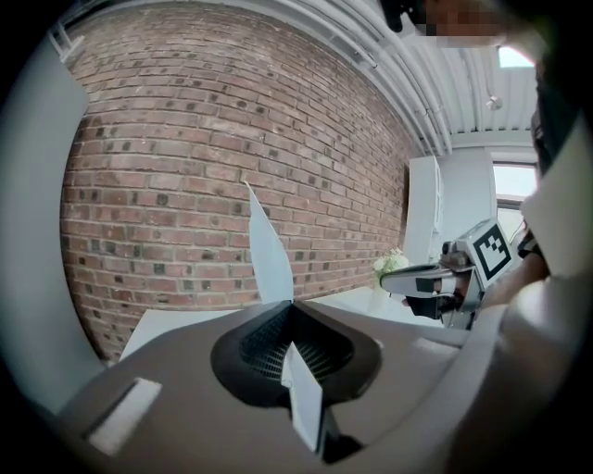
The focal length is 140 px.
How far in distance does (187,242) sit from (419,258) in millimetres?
1581

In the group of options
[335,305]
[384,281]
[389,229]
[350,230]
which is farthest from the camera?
[389,229]

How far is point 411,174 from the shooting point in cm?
105.9

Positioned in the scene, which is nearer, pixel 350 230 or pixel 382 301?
pixel 382 301

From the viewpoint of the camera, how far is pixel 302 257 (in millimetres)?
640

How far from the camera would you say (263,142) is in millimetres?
477

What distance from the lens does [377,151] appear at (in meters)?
0.852

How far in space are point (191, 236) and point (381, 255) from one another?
1239 millimetres

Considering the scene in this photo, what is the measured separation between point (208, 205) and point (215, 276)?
0.840ft

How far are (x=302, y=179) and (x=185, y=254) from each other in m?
0.539

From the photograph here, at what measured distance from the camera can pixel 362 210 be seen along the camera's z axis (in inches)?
32.36

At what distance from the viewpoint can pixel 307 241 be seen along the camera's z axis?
640mm

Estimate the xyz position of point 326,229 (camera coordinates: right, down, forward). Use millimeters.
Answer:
(160, -29, 689)

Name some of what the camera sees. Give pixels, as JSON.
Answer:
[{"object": "sheet", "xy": [267, 253]}]

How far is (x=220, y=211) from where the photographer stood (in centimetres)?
44.6

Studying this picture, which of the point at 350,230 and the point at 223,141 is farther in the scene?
the point at 350,230

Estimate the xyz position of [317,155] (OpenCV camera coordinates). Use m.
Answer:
(0.107, -0.378, 0.602)

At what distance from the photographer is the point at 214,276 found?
46.0 cm
